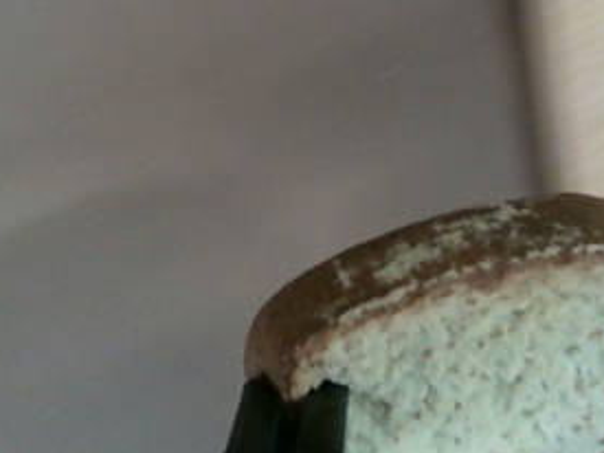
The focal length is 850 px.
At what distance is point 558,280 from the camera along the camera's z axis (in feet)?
0.547

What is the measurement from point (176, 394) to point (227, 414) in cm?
2.2

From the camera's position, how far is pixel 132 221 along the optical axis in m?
0.286

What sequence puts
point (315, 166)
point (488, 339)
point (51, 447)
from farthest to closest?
point (51, 447)
point (315, 166)
point (488, 339)

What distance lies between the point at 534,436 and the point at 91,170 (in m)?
0.158

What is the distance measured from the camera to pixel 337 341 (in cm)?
15.7

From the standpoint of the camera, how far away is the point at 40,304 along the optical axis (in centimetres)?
29.2

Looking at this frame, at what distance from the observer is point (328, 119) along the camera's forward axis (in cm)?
28.5

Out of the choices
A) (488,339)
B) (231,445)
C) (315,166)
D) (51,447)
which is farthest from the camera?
(51,447)

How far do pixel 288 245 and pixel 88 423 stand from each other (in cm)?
9.7

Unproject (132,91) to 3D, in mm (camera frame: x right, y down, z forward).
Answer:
(-52, -42, 264)

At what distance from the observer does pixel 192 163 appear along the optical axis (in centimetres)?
28.1

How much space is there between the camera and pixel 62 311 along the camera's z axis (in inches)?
11.63

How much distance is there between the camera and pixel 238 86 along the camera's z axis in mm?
272

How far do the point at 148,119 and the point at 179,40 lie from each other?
0.028 metres

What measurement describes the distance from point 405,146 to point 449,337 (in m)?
0.141

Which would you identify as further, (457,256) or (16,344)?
(16,344)

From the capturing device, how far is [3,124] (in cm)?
25.9

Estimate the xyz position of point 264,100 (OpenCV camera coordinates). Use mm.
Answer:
(-12, -42, 276)

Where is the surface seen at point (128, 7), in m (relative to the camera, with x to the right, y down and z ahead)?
(-0.052, -0.065, 0.251)

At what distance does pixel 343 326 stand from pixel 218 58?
13.5 centimetres

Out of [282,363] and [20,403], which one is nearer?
[282,363]

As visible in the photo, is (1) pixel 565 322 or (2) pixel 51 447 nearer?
(1) pixel 565 322
